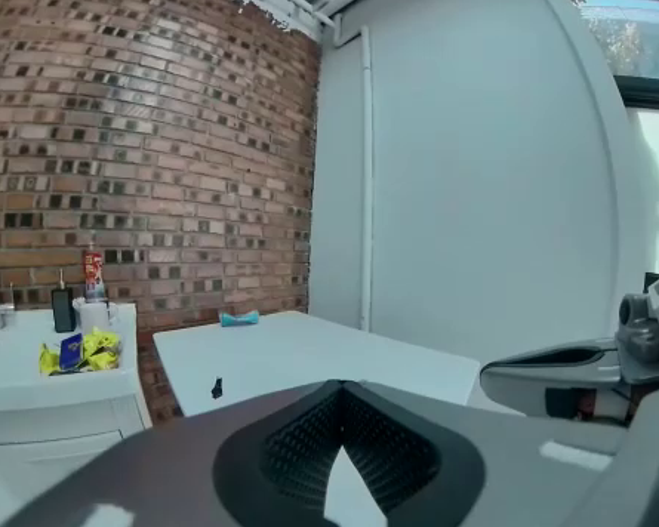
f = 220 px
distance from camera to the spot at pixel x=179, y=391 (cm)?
The camera's distance to the spot at pixel x=179, y=391 comes out to 34.8 centimeters.
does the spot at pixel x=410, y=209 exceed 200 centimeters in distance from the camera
no
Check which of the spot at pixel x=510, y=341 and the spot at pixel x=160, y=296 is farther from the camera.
Out of the spot at pixel x=510, y=341 and the spot at pixel x=160, y=296, the one further from the camera is the spot at pixel x=160, y=296.
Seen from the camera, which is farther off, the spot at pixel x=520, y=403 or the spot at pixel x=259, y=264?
Of the pair the spot at pixel x=520, y=403 and the spot at pixel x=259, y=264, the one farther out is the spot at pixel x=259, y=264.
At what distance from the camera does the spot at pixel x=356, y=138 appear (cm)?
From the lens, the spot at pixel x=356, y=138 is about 102.5 centimeters away.
